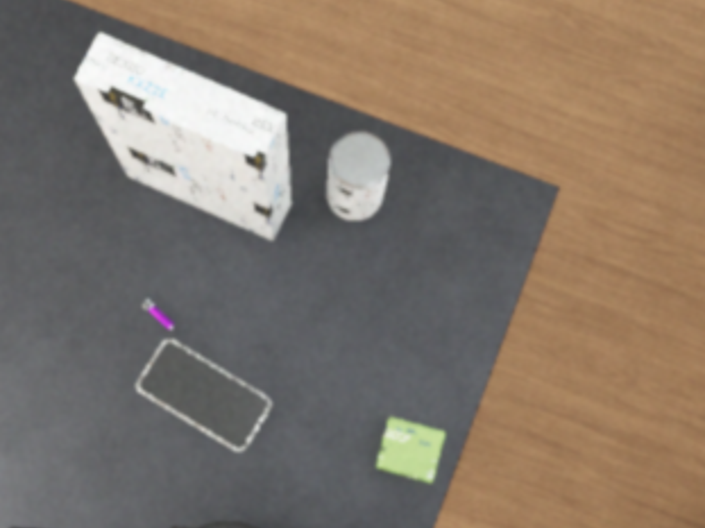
| the can at column 357, row 175 observed depth | 107 centimetres |
| the box at column 411, row 449 observed depth | 109 centimetres |
| the phone at column 205, row 395 depth value | 111 centimetres |
| the spot at pixel column 320, row 37 distance from viewpoint | 208 centimetres |
| distance from camera to the spot at pixel column 418, row 465 | 108 centimetres |
| d(the phone at column 205, row 395, the box at column 411, row 449) | 24 centimetres |
| 3D dist the spot at pixel column 384, row 467 to the can at column 357, row 175 | 33 centimetres |
| d_depth(the spot at pixel column 236, row 44, the spot at pixel column 109, row 128) | 105 centimetres |
